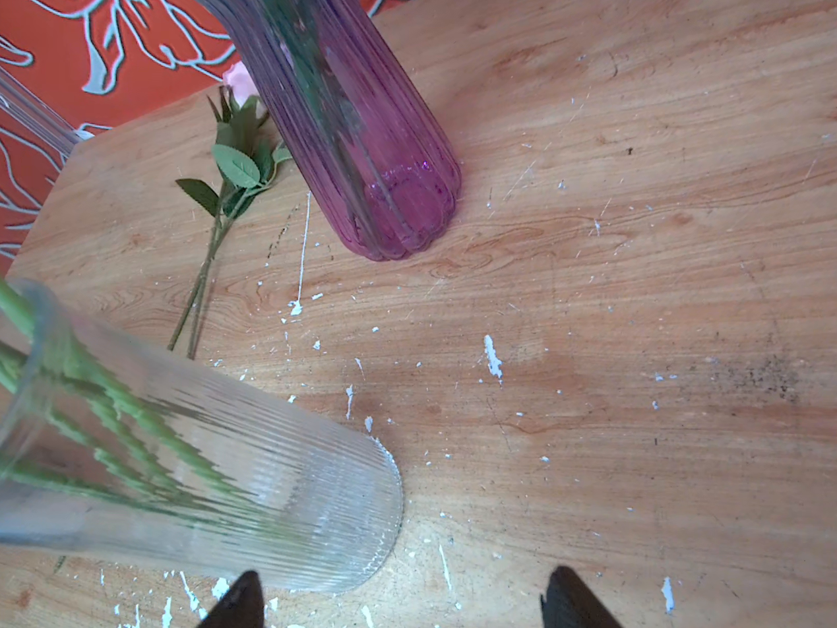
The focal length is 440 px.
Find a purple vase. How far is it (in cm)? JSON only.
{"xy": [371, 181], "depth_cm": 28.2}
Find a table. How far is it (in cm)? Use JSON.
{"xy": [749, 298], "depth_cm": 23.1}
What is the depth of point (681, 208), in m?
0.266
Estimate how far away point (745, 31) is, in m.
0.298
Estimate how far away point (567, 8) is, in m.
0.382
